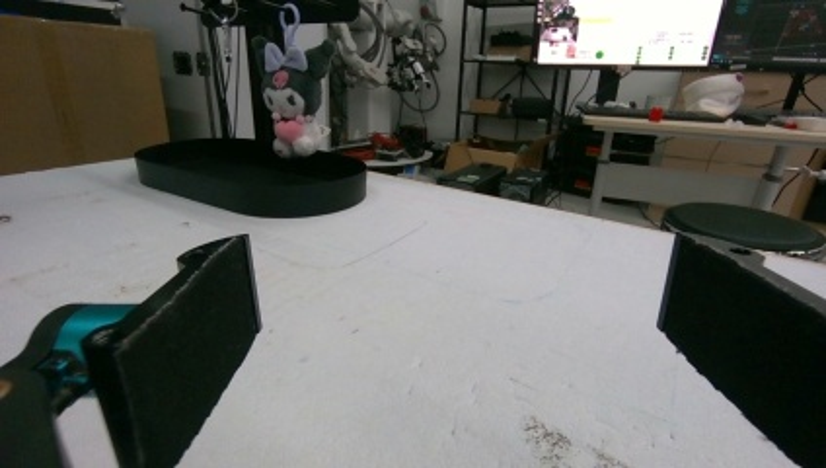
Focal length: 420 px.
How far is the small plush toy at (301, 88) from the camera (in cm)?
43.3
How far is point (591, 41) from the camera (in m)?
1.505
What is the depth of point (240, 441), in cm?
15.8
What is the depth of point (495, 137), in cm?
314.5
